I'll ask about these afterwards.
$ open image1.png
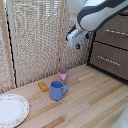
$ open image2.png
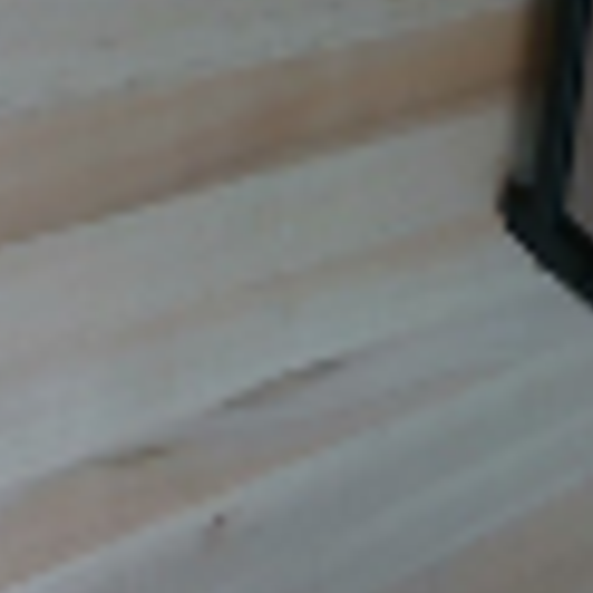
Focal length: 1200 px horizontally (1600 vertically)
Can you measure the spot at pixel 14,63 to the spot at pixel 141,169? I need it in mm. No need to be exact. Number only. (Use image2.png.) 61
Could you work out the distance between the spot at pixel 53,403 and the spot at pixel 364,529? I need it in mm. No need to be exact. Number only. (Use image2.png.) 183
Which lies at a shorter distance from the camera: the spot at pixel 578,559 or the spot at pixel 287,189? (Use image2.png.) spot at pixel 287,189
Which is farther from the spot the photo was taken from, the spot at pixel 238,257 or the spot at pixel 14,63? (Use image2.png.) spot at pixel 238,257
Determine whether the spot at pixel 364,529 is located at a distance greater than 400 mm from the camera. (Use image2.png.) yep
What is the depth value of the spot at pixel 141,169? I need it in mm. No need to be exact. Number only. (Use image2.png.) 453
